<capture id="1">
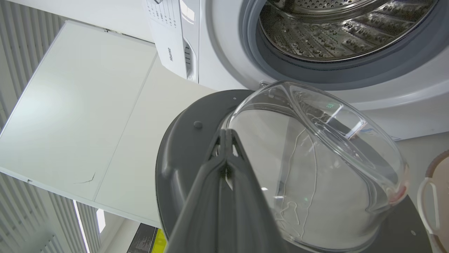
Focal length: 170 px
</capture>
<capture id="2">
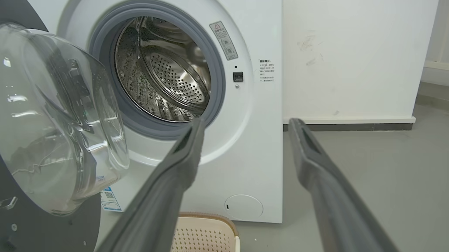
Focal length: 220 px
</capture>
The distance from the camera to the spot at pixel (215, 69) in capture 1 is 0.461 meters.
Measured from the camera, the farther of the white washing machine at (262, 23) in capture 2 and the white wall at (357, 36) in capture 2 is the white wall.
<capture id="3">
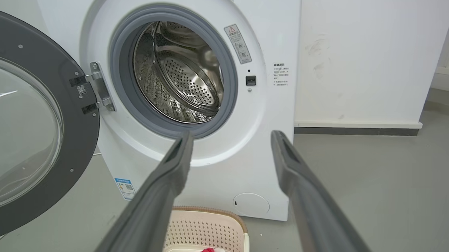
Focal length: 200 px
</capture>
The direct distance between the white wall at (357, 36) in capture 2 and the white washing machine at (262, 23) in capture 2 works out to 0.721 meters.
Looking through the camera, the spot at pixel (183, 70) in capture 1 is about 0.492 meters away.
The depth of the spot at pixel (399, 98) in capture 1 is 0.377 meters.
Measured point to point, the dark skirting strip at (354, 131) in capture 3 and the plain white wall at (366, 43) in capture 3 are 0.439 meters apart.
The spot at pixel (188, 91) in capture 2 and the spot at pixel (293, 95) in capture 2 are 0.510 meters apart.
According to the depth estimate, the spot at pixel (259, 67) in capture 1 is 0.431 meters from the camera.
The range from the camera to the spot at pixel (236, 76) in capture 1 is 0.476 meters.
